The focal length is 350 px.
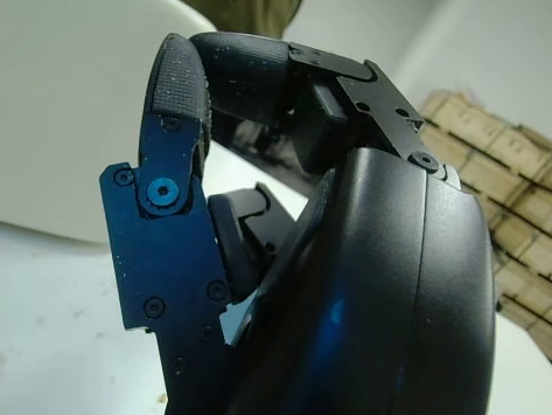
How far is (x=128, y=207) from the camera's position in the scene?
7.3 centimetres

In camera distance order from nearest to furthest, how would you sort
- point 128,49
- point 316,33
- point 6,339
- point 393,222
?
1. point 393,222
2. point 6,339
3. point 128,49
4. point 316,33

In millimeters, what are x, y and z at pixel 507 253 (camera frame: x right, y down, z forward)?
(1625, 327, 2607)

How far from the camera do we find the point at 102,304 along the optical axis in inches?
7.73

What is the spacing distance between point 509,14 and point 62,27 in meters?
3.170

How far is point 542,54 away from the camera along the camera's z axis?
2.558 meters

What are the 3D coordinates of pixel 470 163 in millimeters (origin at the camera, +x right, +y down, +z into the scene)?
(1383, -310, 2662)

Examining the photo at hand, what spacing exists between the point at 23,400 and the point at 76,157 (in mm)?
126

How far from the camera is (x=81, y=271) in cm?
20.9

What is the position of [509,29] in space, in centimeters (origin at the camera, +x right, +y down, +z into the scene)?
(157.5, -119.7, 258.6)

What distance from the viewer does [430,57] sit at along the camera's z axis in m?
2.723

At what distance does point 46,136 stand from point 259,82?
0.143 meters

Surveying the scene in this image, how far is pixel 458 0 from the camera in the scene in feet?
8.681

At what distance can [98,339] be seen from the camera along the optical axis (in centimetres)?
17.6

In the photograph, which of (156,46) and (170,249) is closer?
(170,249)

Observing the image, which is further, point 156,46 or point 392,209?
point 156,46

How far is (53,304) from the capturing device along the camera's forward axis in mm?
178

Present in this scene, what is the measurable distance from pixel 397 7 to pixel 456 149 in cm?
121.8

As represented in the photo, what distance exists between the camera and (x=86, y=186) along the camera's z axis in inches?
8.07

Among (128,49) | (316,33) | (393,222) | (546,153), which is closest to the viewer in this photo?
(393,222)

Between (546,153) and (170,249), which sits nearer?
(170,249)

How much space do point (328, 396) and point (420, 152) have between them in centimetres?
6.5

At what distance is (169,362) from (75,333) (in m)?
0.138
